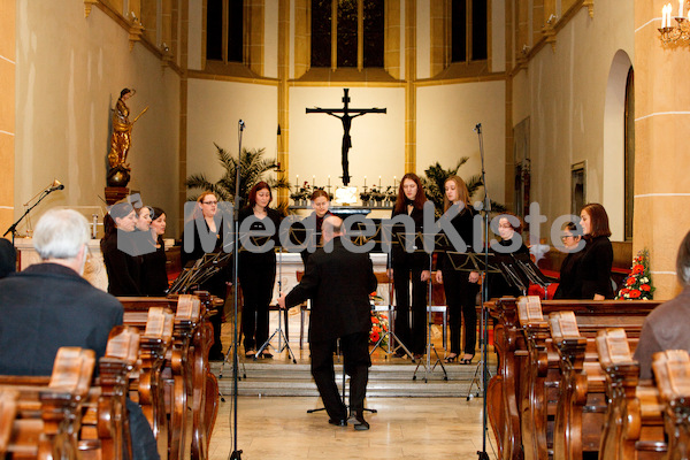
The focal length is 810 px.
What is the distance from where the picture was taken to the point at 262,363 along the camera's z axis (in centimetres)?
716

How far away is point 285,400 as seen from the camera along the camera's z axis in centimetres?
662

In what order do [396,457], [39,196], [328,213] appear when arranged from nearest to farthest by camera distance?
[396,457], [328,213], [39,196]

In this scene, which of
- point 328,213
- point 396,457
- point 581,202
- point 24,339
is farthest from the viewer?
point 581,202

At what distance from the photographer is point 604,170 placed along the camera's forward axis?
1009cm

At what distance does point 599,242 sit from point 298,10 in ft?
42.8

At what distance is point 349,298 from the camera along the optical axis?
5602 mm

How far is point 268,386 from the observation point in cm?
682

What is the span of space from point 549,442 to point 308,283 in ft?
6.77

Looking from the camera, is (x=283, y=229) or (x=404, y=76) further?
(x=404, y=76)

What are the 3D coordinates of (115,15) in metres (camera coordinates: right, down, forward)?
(-3.35, -3.14, 11.82)

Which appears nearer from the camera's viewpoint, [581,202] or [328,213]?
[328,213]

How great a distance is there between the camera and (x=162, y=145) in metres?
14.7

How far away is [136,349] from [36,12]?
7435 millimetres

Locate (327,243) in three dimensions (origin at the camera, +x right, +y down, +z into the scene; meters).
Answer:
(-0.13, 0.09, 5.68)

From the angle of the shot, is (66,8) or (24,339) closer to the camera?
(24,339)

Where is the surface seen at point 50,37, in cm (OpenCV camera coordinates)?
(-346, -226, 948)

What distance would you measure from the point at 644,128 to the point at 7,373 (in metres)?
5.86

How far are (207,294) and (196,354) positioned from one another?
441 mm

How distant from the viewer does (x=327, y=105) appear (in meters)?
17.4

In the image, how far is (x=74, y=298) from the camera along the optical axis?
2.79 meters

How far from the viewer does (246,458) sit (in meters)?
5.02

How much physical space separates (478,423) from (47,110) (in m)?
6.41
